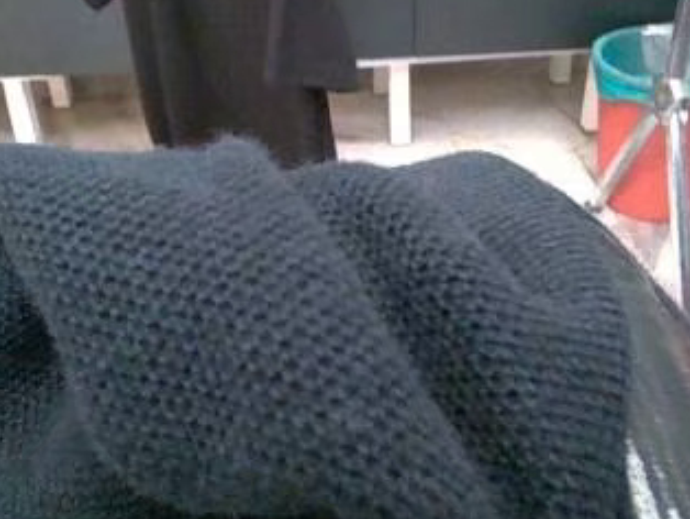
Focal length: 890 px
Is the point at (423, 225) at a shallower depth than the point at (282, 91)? Yes
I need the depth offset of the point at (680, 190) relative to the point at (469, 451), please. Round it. ~108 centimeters
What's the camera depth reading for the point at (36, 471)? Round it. ~7 centimeters
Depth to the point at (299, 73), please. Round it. ~95 centimeters
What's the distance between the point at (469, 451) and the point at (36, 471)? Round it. ~4 centimeters
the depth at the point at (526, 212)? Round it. ~7 centimeters
